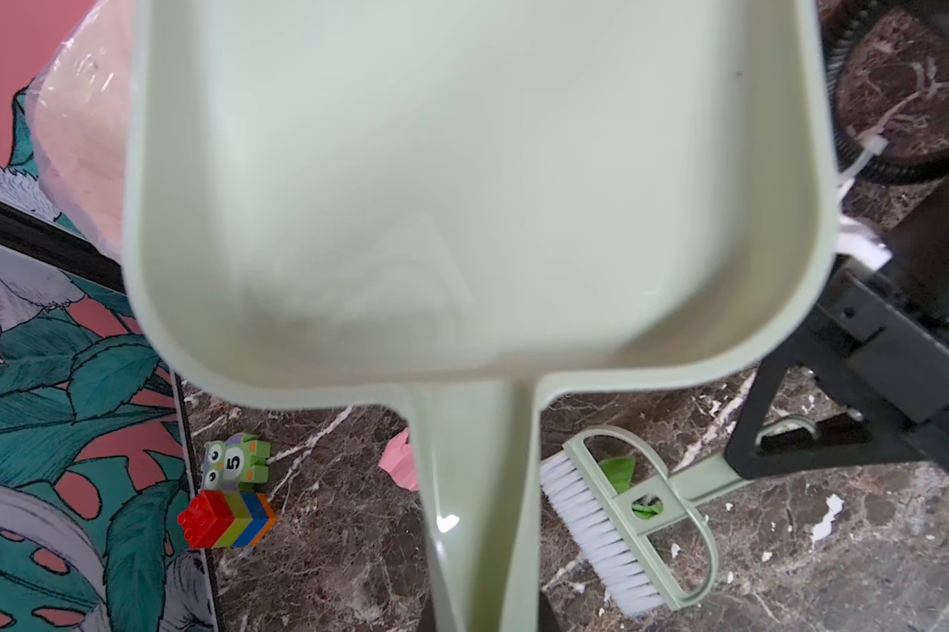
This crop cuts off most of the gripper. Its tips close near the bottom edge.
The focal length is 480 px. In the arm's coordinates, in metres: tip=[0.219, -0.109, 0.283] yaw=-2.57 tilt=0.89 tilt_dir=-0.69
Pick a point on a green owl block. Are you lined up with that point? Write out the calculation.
Green owl block: at (234, 459)
Spot straight below the gripper: (614, 565)
Error right in the image ≈ -0.355 m
Error up in the image ≈ 0.087 m
Image right, in the arm's axes = (cos(yaw), sin(yaw)) = (cos(-2.57), sin(-2.57)) = (-0.841, -0.541)
Image up, in the arm's axes = (-sin(yaw), cos(yaw)) = (0.541, -0.841)
Move = error right × image right + error up × image up = -0.355 × (-0.841, -0.541) + 0.087 × (0.541, -0.841) = (0.346, 0.119) m
New position = tip + move = (0.219, -0.109) + (0.346, 0.119) = (0.565, 0.010) m
Distance to move = √(0.346² + 0.119²) = 0.366 m
Lined up (within 0.02 m)? 0.366 ≥ 0.02, so no
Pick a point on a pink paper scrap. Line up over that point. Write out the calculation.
Pink paper scrap: at (399, 461)
Spot straight below the gripper: (614, 565)
Error right in the image ≈ -0.180 m
Error up in the image ≈ 0.077 m
Image right, in the arm's axes = (cos(yaw), sin(yaw)) = (cos(-2.57), sin(-2.57)) = (-0.841, -0.541)
Image up, in the arm's axes = (-sin(yaw), cos(yaw)) = (0.541, -0.841)
Move = error right × image right + error up × image up = -0.180 × (-0.841, -0.541) + 0.077 × (0.541, -0.841) = (0.193, 0.033) m
New position = tip + move = (0.219, -0.109) + (0.193, 0.033) = (0.412, -0.076) m
Distance to move = √(0.193² + 0.033²) = 0.196 m
Already lined up (within 0.02 m)? 0.196 ≥ 0.02, so no
